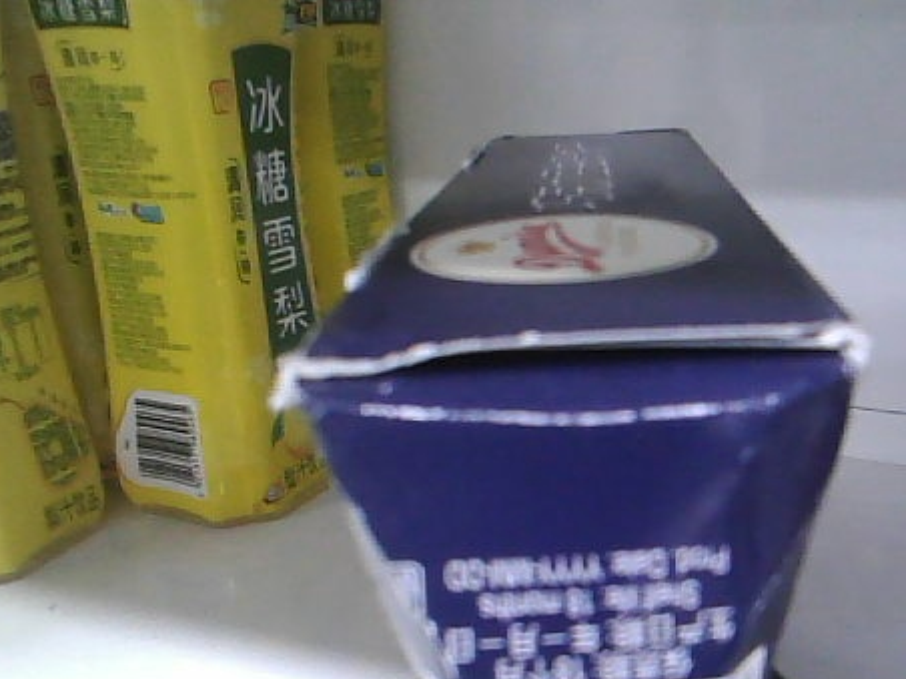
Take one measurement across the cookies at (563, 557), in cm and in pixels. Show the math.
Physical size ~ 3.7 cm
Endpoints: (392, 627), (840, 446)
Size in the image = sqrt((840 - 392)**2 + (627 - 446)**2) = 483 px
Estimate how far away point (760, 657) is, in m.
0.081
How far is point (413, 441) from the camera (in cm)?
6.9
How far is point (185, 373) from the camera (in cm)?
28.3
